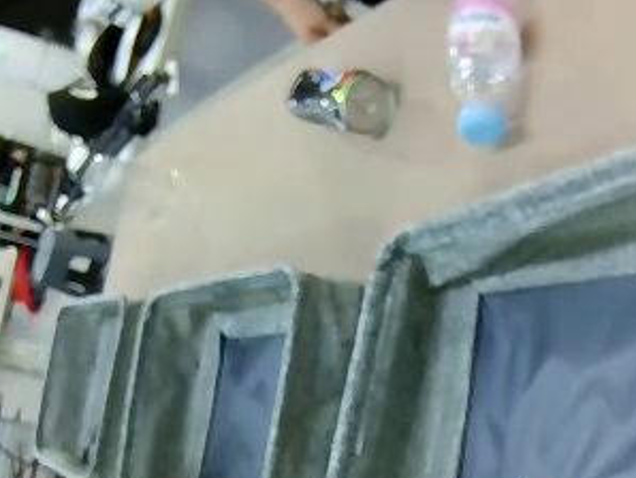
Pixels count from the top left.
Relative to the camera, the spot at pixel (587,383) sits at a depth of 41 cm.
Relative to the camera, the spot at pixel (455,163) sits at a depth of 58 cm.
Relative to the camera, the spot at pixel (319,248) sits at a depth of 70 cm.
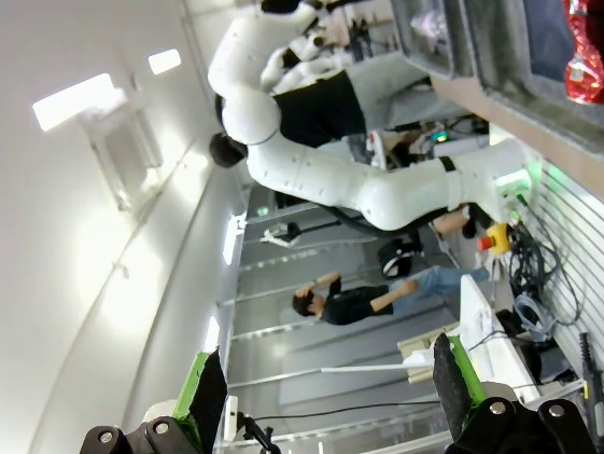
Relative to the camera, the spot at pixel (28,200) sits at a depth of 179 cm.
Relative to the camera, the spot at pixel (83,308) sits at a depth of 204 cm.
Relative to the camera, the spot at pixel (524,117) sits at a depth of 39 cm.
